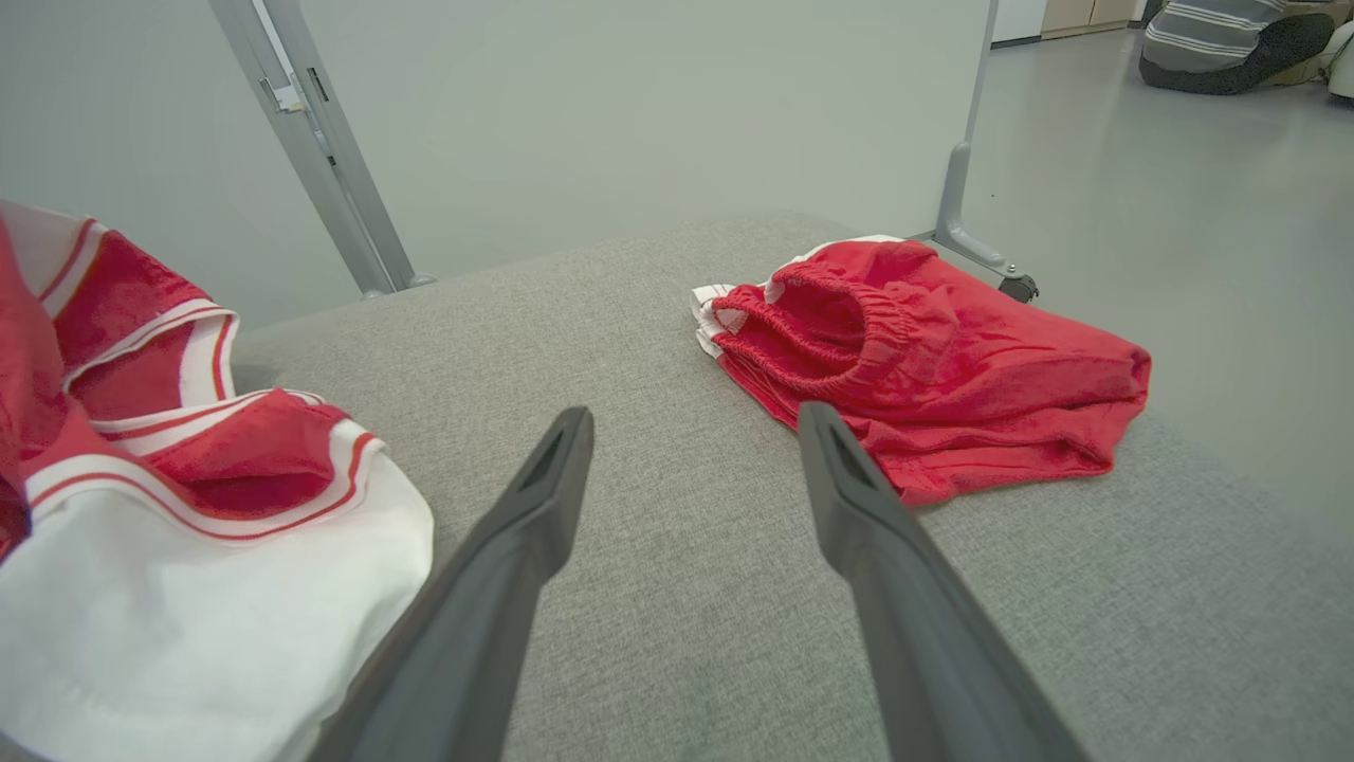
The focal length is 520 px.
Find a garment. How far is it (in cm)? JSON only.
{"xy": [985, 393], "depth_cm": 20.7}
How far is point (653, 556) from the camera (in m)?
0.193
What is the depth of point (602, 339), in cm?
30.4
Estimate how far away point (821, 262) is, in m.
0.265
